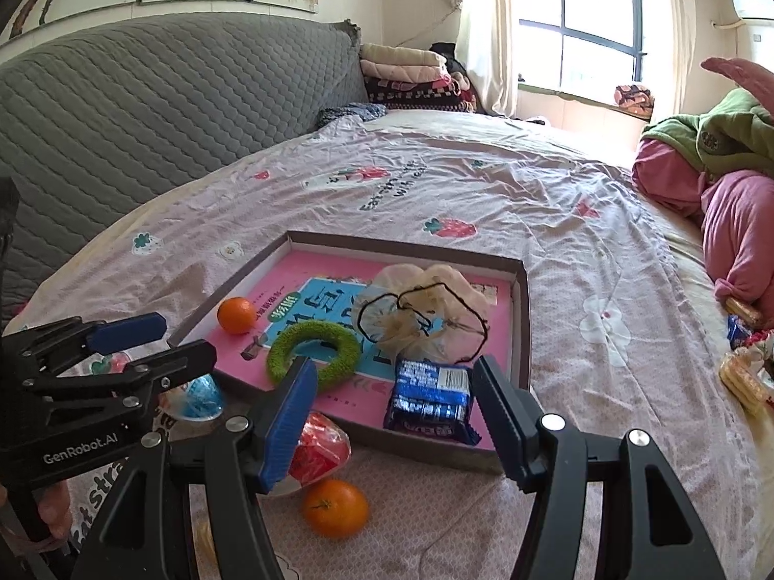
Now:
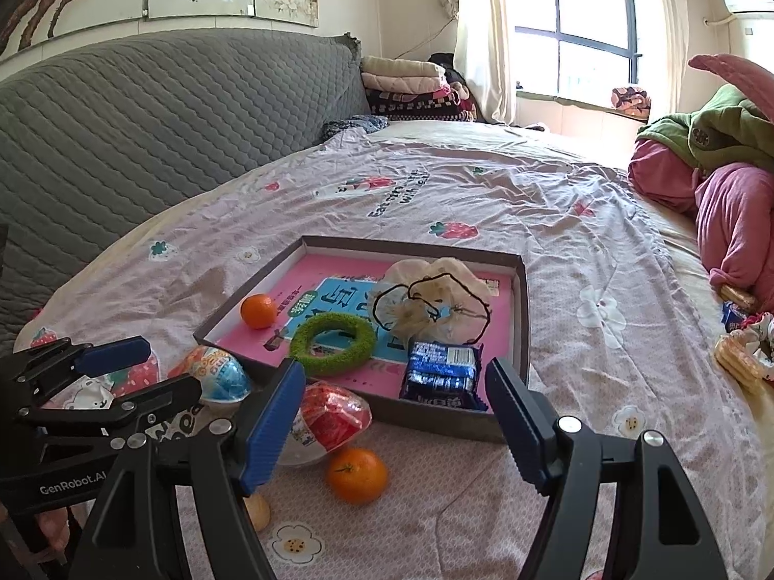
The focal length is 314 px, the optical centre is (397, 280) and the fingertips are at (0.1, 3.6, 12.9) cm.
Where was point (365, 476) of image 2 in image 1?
[343, 514]
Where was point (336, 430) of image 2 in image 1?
[311, 464]
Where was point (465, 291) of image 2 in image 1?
[460, 303]
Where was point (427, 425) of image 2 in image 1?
[414, 454]
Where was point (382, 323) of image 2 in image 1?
[367, 335]
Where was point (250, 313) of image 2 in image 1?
[227, 318]
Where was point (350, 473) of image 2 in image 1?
[327, 510]
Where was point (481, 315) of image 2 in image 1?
[477, 331]
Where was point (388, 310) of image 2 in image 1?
[375, 321]
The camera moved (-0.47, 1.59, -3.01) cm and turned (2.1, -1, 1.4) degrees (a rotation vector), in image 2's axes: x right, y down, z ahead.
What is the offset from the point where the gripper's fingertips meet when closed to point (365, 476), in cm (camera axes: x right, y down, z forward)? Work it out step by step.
In image 1: (343, 514)
Lens distortion: too large to triangulate
Depth by eye ≈ 16.3 cm
Right of the camera ≈ -1.9 cm
Down from the camera ≈ 11.9 cm
Offset = (right, down, depth) − fingertips = (-1.9, 11.9, 16.3) − (0.1, 3.6, 12.9) = (-2.0, 8.3, 3.4) cm
Would the fingertips close on that exact spot? no
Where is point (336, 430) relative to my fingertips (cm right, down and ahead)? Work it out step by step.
In image 1: (311, 464)
Lens distortion: too large to triangulate
Depth by eye ≈ 17.1 cm
Right of the camera ≈ -3.7 cm
Down from the camera ≈ 9.0 cm
Offset = (right, down, depth) − fingertips = (-3.7, 9.0, 17.1) − (0.1, 3.6, 12.9) = (-3.8, 5.4, 4.2) cm
Would the fingertips close on that exact spot? no
